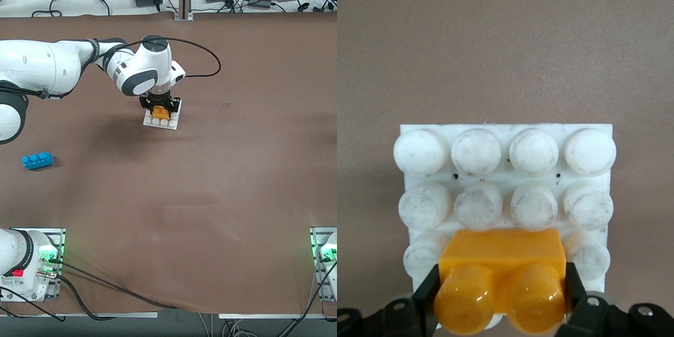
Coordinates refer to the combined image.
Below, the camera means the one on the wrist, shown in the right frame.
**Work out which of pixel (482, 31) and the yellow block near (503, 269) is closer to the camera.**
The yellow block near (503, 269)

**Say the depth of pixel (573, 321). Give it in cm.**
~9.3 centimetres

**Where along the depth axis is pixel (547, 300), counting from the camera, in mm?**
~115 millimetres

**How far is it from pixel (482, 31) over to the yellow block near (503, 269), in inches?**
~5.2 inches

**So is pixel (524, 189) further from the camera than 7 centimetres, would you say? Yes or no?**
Yes

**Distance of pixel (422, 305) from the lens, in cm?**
~12.1 centimetres

